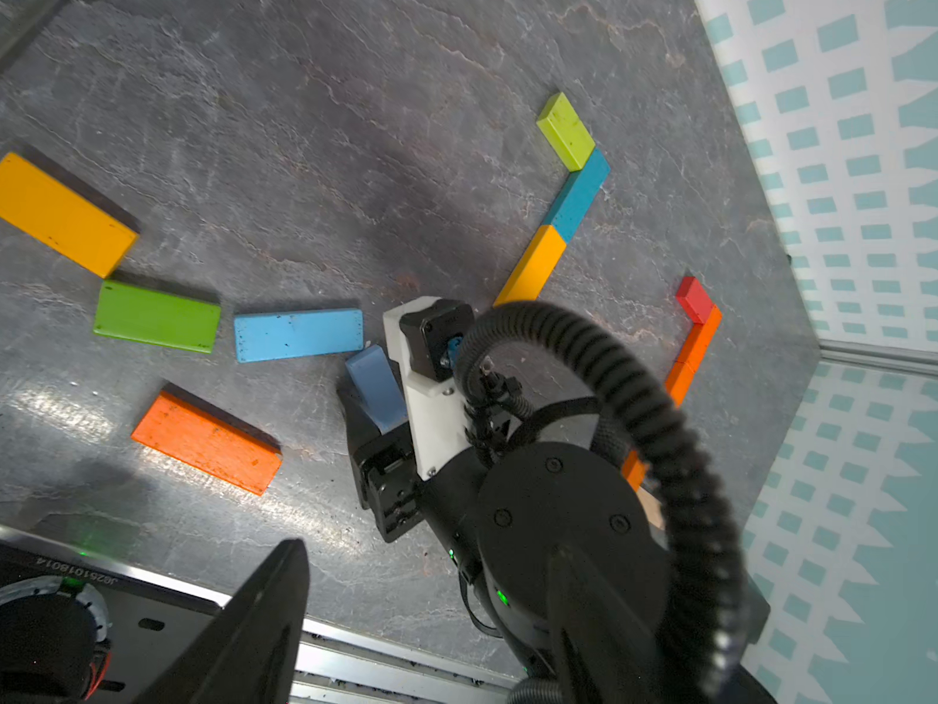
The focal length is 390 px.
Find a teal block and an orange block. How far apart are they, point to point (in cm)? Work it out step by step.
Teal block: at (566, 213), depth ≈ 37.5 cm
Orange block: at (175, 429), depth ≈ 24.8 cm
Difference in the image plane ≈ 33.6 cm
Depth difference = 37.5 - 24.8 = 12.7 cm
Total distance = √(difference in the image plane² + depth difference²) = √(33.6² + 12.7²) = 35.9 cm
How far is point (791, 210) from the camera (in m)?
0.618
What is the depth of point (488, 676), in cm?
44.1
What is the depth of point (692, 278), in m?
0.496
